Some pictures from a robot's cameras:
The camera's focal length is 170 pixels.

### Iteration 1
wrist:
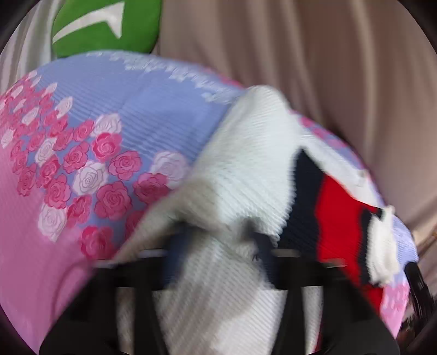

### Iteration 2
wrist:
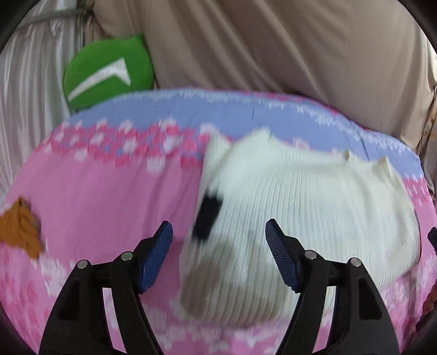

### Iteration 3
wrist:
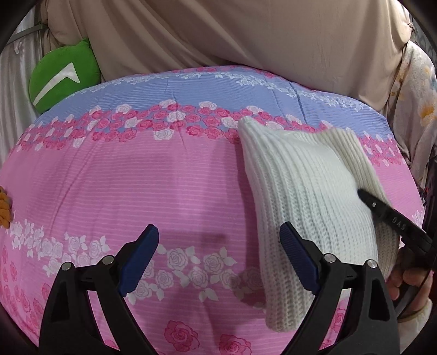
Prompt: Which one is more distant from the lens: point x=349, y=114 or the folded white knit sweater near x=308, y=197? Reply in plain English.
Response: Measured from the camera, the farther of point x=349, y=114 and the folded white knit sweater near x=308, y=197 is point x=349, y=114.

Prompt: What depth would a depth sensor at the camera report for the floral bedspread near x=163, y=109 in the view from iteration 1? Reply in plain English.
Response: The camera sees the floral bedspread near x=163, y=109 in the view from iteration 1 at a depth of 18.1 cm.

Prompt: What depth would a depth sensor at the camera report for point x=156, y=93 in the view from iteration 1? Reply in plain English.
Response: The estimated depth of point x=156, y=93 in the view from iteration 1 from the camera is 18.7 cm.

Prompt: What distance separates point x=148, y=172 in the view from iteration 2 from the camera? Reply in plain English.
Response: Along the camera's viewing axis, point x=148, y=172 in the view from iteration 2 is 23.9 cm out.

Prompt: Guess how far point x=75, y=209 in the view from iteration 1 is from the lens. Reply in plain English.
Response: From the lens, point x=75, y=209 in the view from iteration 1 is about 10.1 cm away.

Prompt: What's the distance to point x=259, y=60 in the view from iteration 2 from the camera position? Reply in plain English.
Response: Point x=259, y=60 in the view from iteration 2 is at a depth of 41.4 cm.

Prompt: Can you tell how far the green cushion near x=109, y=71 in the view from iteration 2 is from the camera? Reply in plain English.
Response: The estimated depth of the green cushion near x=109, y=71 in the view from iteration 2 from the camera is 37.9 cm.

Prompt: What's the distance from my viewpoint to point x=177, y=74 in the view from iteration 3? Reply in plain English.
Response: Seen from the camera, point x=177, y=74 in the view from iteration 3 lies at a depth of 40.2 cm.

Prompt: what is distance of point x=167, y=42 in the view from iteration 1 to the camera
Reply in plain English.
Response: The estimated depth of point x=167, y=42 in the view from iteration 1 from the camera is 29.5 cm.

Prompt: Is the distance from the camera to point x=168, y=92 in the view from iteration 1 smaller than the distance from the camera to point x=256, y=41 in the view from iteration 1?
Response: yes

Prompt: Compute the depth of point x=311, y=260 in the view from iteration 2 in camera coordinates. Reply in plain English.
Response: The distance between the lens and point x=311, y=260 in the view from iteration 2 is 6.8 cm.

